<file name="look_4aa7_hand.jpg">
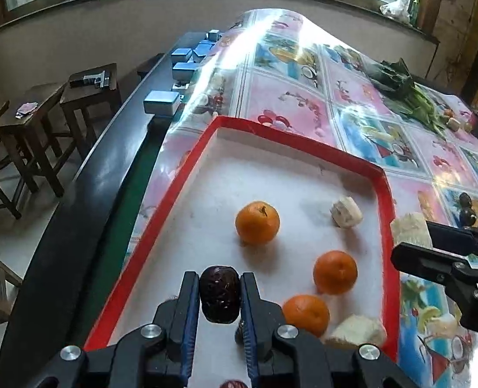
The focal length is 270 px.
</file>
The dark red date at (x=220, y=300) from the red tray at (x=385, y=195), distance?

22.4 cm

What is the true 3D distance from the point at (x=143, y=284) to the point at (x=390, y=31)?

157.0 cm

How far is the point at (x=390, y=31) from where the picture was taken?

107.6 cm

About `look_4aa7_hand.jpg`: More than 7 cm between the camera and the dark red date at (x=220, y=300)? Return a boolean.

true

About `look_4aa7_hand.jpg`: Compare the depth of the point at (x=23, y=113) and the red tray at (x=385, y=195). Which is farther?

the point at (x=23, y=113)

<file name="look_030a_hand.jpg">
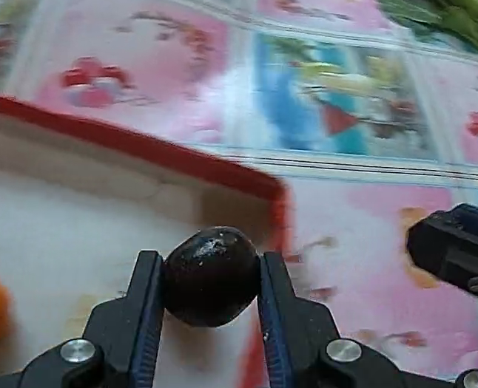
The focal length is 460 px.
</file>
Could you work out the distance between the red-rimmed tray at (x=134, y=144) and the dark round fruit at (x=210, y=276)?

14.3 cm

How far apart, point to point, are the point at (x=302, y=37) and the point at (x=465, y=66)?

15.4 cm

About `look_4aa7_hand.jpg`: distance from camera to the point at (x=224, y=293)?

10.9 cm

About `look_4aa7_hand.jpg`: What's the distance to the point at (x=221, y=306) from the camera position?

10.8 cm

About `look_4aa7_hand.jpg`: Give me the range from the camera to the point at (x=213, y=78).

35.7 cm

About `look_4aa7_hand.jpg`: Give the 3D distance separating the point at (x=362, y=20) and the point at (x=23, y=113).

164.4 cm

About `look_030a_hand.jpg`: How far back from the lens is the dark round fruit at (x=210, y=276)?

11.1 cm

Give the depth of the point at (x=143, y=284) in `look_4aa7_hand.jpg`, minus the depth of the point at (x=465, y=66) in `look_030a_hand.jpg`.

-17.9 cm

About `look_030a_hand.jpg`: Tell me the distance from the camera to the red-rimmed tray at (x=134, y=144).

23.7 cm

